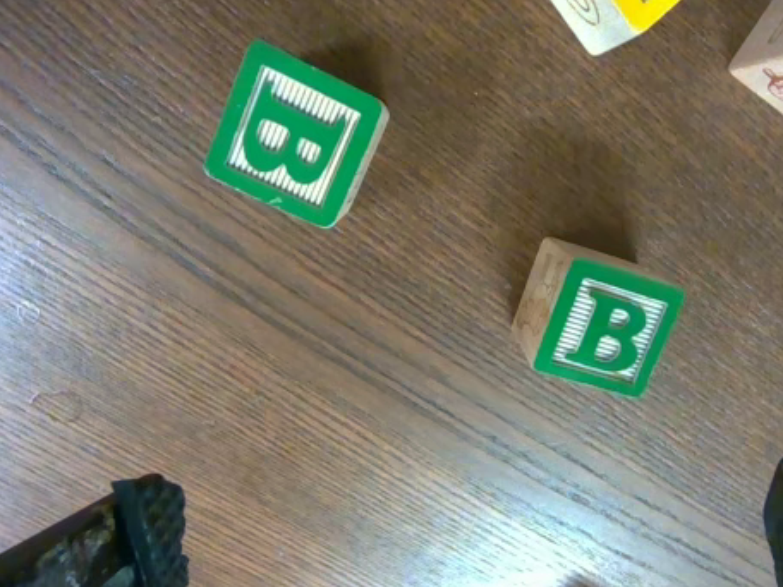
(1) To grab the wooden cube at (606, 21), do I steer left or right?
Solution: right
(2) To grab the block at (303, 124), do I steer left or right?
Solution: left
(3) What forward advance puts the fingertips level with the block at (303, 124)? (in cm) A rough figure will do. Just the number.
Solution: 5
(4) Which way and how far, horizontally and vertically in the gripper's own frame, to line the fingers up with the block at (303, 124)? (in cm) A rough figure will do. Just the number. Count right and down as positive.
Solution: -3, -5
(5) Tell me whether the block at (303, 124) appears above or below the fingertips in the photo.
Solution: above
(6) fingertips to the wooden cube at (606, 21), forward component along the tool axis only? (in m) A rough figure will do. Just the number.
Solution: 0.07
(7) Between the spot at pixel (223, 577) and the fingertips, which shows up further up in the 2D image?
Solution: the fingertips
